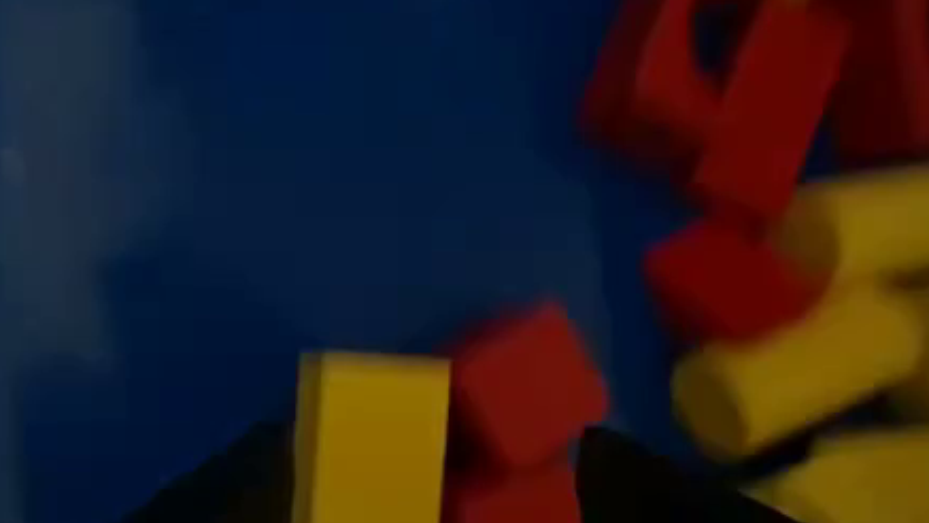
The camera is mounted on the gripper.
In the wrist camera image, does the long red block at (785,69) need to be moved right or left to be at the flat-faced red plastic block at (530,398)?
left
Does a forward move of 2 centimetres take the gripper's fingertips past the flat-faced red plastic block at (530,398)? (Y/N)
N
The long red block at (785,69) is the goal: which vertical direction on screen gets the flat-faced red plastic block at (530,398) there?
up
